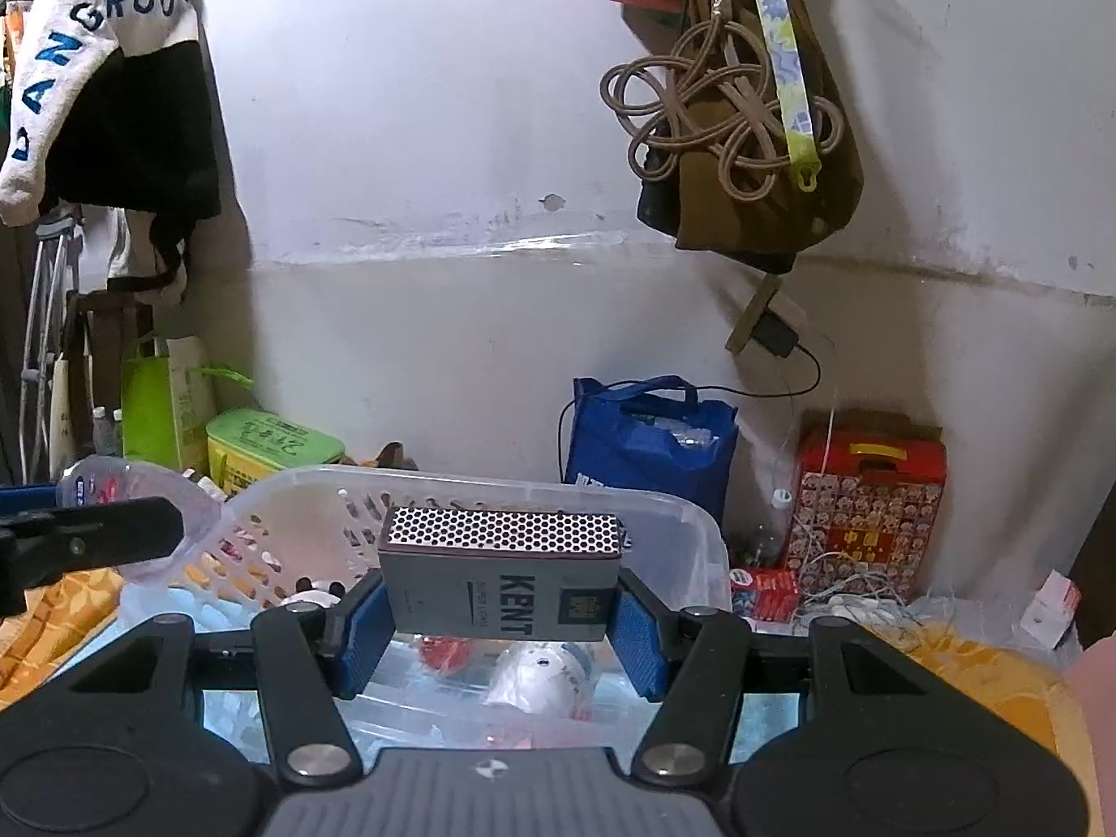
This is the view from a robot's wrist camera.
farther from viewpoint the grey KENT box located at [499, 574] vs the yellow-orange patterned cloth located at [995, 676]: The yellow-orange patterned cloth.
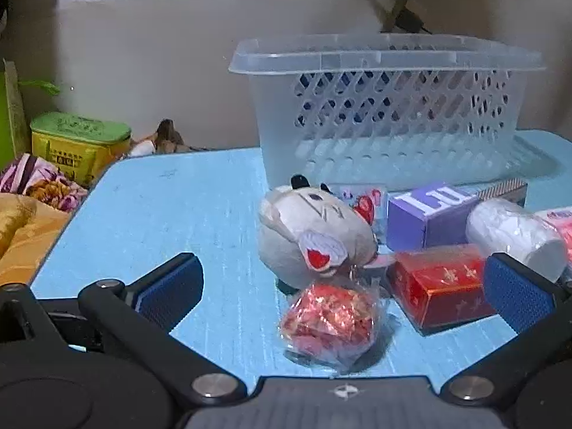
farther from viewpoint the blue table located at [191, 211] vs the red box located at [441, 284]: The blue table.
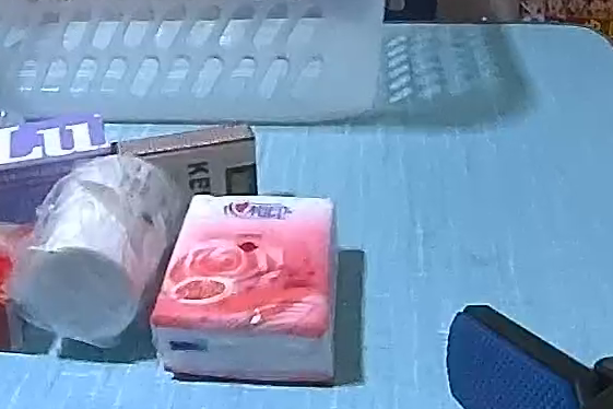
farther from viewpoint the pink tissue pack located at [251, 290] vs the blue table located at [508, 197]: The blue table.
